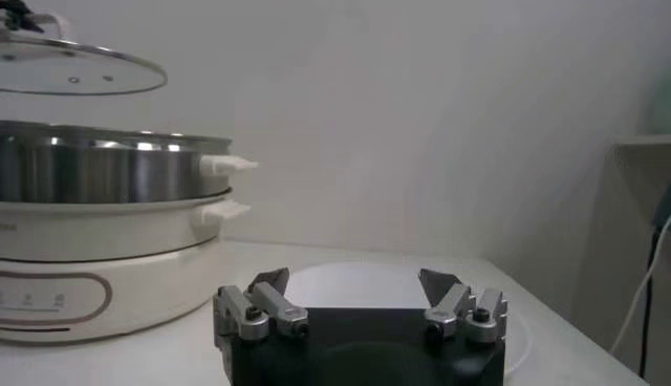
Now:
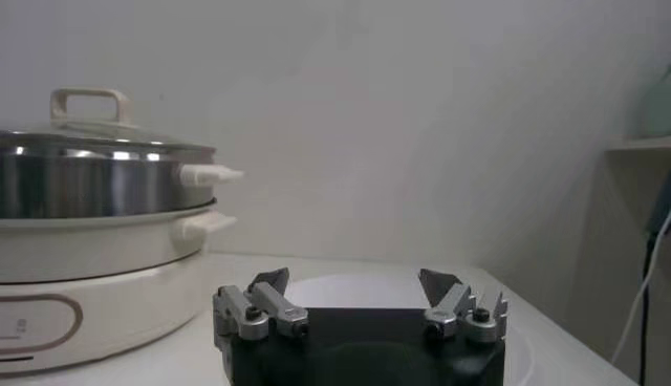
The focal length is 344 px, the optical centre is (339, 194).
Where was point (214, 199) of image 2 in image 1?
[230, 188]
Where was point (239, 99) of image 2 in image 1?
[252, 90]
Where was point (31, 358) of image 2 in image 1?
[68, 329]
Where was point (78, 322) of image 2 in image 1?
[108, 299]
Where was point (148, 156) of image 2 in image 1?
[169, 147]
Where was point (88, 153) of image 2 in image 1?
[115, 144]
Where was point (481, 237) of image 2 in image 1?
[487, 228]
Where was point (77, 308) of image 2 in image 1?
[107, 286]
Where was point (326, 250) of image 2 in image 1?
[335, 238]
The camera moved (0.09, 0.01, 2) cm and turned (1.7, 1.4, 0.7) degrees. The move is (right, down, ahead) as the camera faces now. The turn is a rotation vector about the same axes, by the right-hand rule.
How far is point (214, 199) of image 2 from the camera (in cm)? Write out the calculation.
Match in image 1: (230, 188)
Lens distortion: small
Corrected for the turn = (230, 188) rotated by (-1.7, -1.4, -0.7) degrees = (221, 200)
Parallax in x = 221 - 214 = 7 px, too small to triangulate
Estimated depth ≈ 46.7 cm
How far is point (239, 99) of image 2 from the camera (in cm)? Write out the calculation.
Match in image 1: (252, 90)
Lens distortion: small
Corrected for the turn = (252, 90) rotated by (-1.7, -1.4, -0.7) degrees = (243, 102)
Parallax in x = 243 - 239 = 4 px, too small to triangulate
Estimated depth ≈ 72.0 cm
